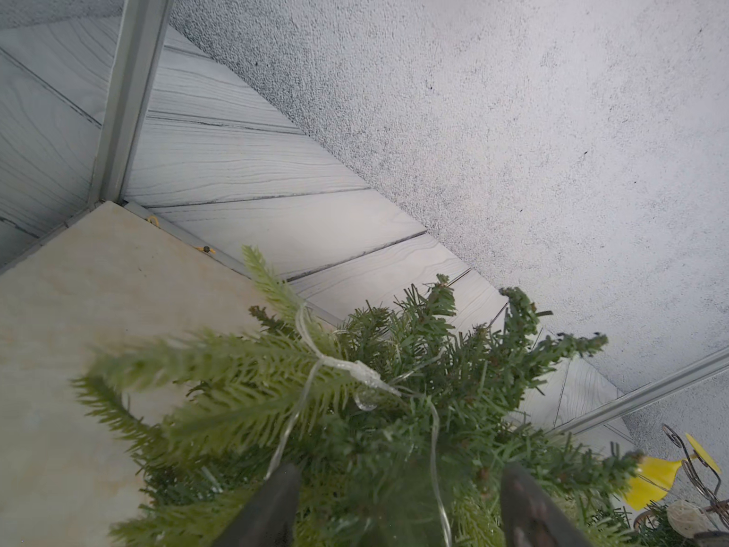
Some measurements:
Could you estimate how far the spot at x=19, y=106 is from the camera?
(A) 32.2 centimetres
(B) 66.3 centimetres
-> (A)
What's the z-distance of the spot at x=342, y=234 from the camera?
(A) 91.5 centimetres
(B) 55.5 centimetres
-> (B)
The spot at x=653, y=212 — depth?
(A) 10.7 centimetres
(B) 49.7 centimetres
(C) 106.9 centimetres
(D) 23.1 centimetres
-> (B)
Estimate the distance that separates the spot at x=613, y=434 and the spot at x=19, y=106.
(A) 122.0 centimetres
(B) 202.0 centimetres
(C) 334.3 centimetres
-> (A)
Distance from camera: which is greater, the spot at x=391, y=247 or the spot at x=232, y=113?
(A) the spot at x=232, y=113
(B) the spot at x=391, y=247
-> (B)
